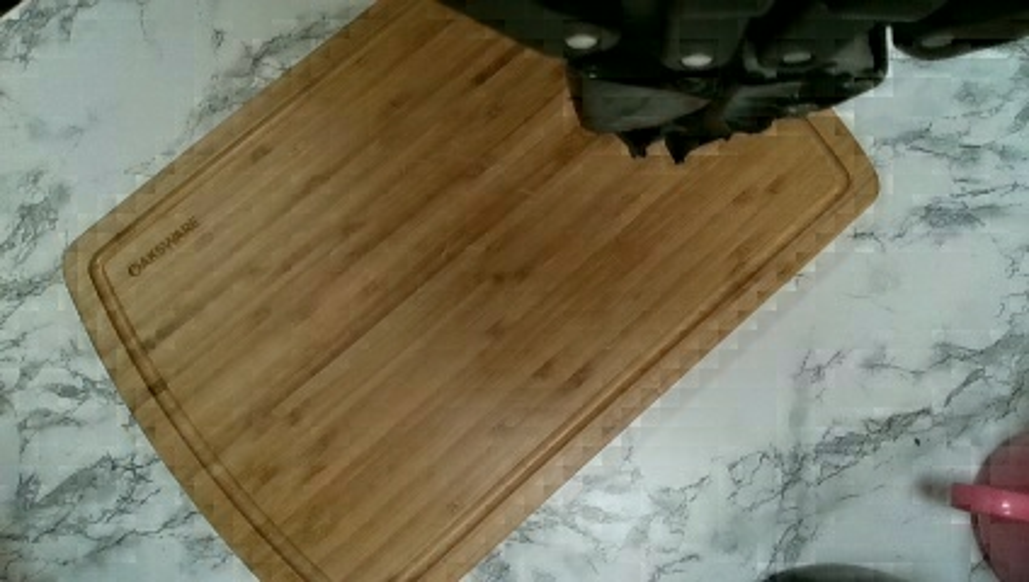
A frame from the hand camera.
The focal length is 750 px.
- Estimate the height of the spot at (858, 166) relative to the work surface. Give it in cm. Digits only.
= 1.8
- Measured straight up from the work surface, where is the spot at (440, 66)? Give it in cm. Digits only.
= 1.6
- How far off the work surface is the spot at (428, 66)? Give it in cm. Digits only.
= 1.6
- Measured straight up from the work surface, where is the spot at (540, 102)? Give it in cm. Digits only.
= 1.7
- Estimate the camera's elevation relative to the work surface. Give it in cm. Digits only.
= 42.6
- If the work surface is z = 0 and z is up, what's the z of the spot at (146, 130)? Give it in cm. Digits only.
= 0.0
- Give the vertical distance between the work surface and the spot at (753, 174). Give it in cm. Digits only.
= 1.6
